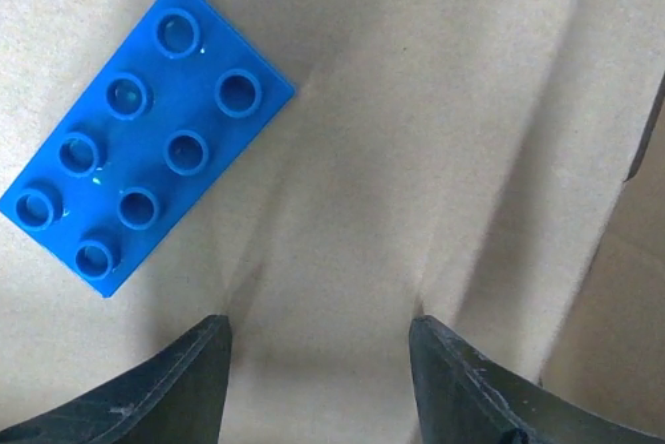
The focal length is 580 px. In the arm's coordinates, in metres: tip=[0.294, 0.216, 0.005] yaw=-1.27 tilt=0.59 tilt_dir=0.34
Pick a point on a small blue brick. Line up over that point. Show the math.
Small blue brick: at (186, 93)
Spot straight below the gripper: (320, 326)
Error right in the picture ≈ -0.028 m
Error up in the picture ≈ 0.059 m
Picture right, in the arm's axes = (cos(yaw), sin(yaw)) = (cos(-1.27), sin(-1.27)) = (0.296, -0.955)
Picture up, in the arm's axes = (-sin(yaw), cos(yaw)) = (0.955, 0.296)
Move = error right × picture right + error up × picture up = -0.028 × (0.296, -0.955) + 0.059 × (0.955, 0.296) = (0.048, 0.044) m
Goal = tip + move = (0.294, 0.216) + (0.048, 0.044) = (0.342, 0.260) m
Length of the move = √(0.048² + 0.044²) = 0.065 m
Lined up already (within 0.02 m)? 0.065 ≥ 0.02, so no
